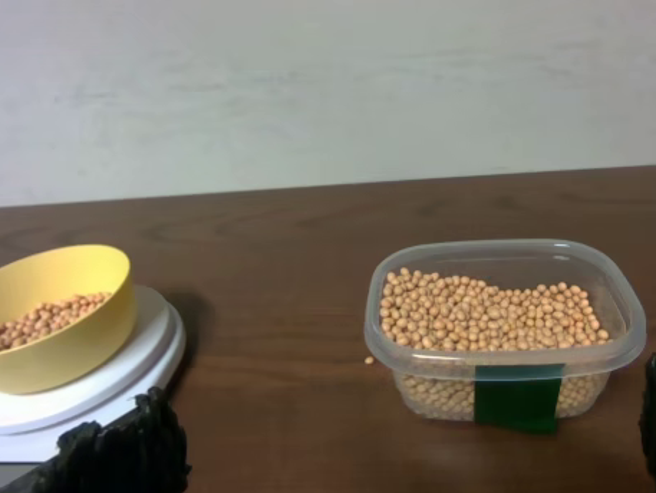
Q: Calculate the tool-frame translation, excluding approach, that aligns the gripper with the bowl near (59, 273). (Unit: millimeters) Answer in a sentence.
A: It's 260 mm to the left and 89 mm down.
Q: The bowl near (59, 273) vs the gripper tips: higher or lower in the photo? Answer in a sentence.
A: The bowl near (59, 273) is higher in the photo.
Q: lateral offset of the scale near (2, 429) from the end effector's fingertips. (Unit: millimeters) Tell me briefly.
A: From here, 244 mm to the left.
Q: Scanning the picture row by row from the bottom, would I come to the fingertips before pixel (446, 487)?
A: No.
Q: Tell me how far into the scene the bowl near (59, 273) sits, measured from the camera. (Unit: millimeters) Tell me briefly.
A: Looks like 356 mm.
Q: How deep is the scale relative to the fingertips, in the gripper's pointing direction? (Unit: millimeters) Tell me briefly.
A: 142 mm or so.
